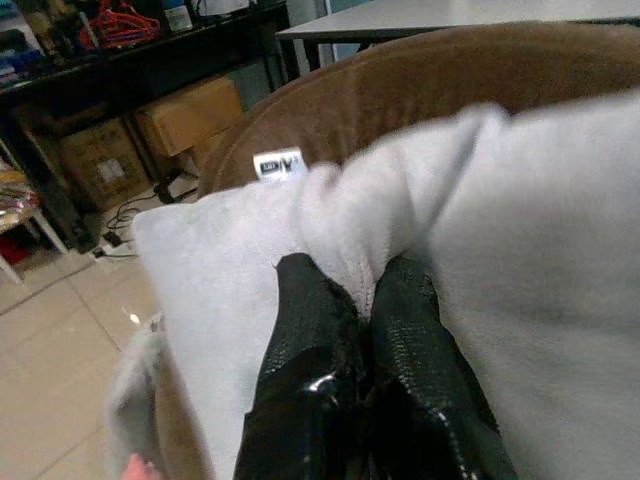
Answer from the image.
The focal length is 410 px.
Need to know if the surface at 316,334 is further from the camera than the surface at 546,99. Reply YES or NO. Answer: NO
Is the surface at 139,231 set back farther from the camera than the surface at 560,284? Reply YES or NO. Answer: YES
Taking depth into account, what's the distance between the surface at 131,372 and the surface at 546,99 in centimeters? Tell me briefly. Answer: Looks like 73.7 cm.
What's the distance to the surface at 131,372 from the camera position in centimeters? Tell me briefly. Answer: The camera is 67.7 cm from the surface at 131,372.
Depth reading at the surface at 296,313 in centimeters? Tell me briefly. Answer: Approximately 7.0 cm.
In this picture, how far from the camera is the surface at 568,334 in centimeters? Tell me briefly. Answer: I'd estimate 8.9 cm.
